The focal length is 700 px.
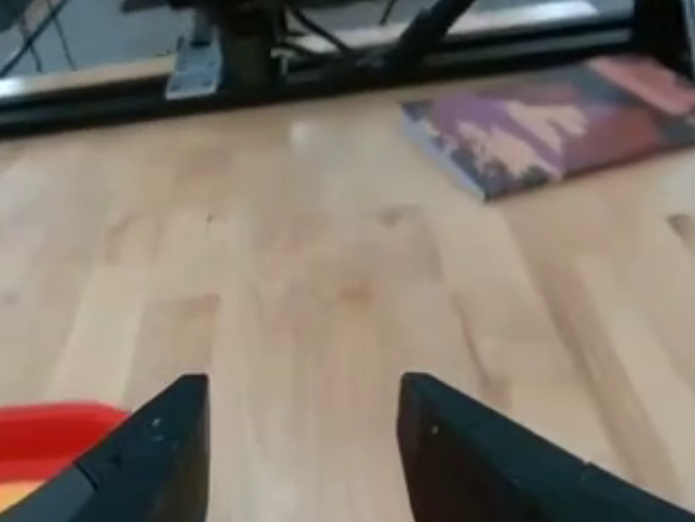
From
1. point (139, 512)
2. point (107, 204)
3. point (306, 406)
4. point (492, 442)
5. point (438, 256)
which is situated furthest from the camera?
point (107, 204)

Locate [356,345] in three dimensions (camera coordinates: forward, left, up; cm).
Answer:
(40.3, -0.4, -4.8)

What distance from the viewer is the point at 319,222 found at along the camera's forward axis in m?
0.51

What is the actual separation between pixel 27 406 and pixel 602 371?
0.30 meters

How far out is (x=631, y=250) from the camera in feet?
1.50

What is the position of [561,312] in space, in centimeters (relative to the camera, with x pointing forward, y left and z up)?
(41.5, -11.8, -3.0)

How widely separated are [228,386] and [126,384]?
6.1 cm

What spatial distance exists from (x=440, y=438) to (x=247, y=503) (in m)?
0.26

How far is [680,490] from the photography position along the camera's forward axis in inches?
12.50

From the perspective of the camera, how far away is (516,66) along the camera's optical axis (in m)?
0.69

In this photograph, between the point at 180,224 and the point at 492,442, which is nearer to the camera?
the point at 492,442

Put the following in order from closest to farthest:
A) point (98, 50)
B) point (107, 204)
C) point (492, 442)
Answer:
1. point (492, 442)
2. point (107, 204)
3. point (98, 50)

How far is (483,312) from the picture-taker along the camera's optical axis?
419 mm

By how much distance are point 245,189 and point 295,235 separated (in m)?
0.08

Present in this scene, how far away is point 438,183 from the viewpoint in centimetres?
54.3

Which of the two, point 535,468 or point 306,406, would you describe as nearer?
point 535,468

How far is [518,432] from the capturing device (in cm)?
8.7

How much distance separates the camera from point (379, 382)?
0.38 meters

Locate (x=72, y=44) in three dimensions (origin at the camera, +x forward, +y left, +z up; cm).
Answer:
(376.9, 153.0, 120.7)

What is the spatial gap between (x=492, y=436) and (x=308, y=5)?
34.3cm

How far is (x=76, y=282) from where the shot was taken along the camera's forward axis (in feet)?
1.55

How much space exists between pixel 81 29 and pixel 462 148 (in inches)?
156.65

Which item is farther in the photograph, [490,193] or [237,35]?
[237,35]
